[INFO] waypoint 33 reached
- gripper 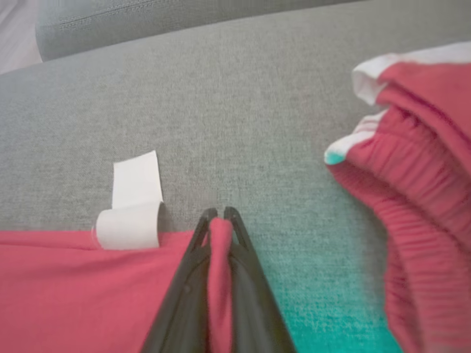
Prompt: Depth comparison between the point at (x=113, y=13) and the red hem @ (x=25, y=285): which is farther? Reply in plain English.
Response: Probably the point at (x=113, y=13).

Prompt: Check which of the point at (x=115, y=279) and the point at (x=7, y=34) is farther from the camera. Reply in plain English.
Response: The point at (x=7, y=34).

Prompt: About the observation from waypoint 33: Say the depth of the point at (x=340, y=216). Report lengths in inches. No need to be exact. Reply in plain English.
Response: Somewhere near 4 inches.

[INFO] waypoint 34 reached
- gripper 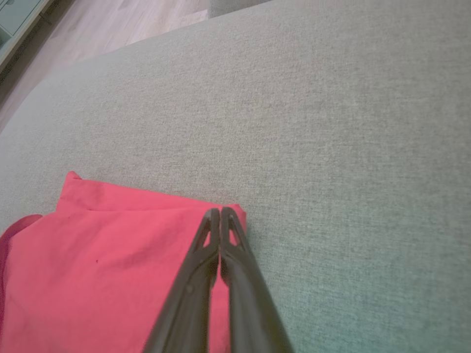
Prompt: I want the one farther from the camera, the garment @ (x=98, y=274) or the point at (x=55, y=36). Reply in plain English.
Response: The point at (x=55, y=36).

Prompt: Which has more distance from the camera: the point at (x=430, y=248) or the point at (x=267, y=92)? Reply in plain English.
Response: The point at (x=267, y=92) is more distant.

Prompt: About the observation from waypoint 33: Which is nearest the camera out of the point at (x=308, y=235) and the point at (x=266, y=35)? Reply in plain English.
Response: The point at (x=308, y=235) is nearer the lens.

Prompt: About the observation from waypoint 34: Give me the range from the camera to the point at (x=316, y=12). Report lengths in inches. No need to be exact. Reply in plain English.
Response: 10 inches or so.

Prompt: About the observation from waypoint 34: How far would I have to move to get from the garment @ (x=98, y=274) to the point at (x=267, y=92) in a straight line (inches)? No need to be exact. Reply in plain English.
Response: About 8 inches, straight-line.

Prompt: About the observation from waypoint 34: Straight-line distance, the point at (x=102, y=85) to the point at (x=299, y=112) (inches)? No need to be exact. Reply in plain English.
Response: About 12 inches apart.

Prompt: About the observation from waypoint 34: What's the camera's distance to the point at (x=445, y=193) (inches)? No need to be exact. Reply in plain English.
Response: It's about 5 inches away.

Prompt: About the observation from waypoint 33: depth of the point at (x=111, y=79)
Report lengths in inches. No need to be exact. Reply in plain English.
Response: About 7 inches from the camera.

